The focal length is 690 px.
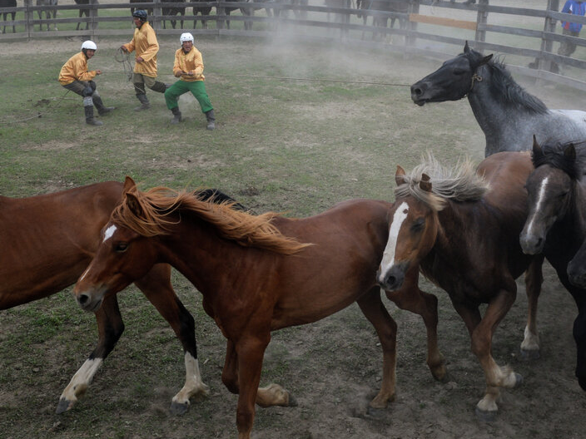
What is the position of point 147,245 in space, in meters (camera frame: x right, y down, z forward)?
(-0.77, 0.14, 3.60)

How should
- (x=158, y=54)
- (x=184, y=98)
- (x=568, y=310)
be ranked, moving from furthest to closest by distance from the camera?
(x=158, y=54) > (x=184, y=98) > (x=568, y=310)

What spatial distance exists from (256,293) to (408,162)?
18.6 feet

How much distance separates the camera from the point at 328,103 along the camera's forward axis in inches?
481

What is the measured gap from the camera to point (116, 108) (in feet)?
39.5

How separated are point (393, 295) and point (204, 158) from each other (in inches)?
211

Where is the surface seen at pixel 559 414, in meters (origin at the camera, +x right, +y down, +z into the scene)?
(1.68, 1.24, 4.53)

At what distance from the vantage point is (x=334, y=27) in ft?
59.8

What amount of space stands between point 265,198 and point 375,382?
3.44 metres

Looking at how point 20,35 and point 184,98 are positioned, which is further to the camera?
point 20,35

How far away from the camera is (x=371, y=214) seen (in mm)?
4399

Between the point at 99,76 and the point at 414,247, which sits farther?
the point at 99,76

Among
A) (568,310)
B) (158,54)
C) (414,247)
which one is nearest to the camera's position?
(414,247)

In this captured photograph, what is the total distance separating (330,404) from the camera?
15.0 ft

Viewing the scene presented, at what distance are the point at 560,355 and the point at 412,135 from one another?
5.50 m

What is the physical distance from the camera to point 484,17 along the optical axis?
14.9 m

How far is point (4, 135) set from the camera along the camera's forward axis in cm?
1027

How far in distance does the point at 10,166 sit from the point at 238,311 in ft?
20.8

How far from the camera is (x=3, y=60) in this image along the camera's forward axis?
15925 millimetres

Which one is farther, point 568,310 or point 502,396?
point 568,310

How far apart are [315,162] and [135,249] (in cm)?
575

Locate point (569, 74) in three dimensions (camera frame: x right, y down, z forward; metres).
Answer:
(5.60, -2.95, 14.49)

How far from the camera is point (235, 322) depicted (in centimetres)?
376
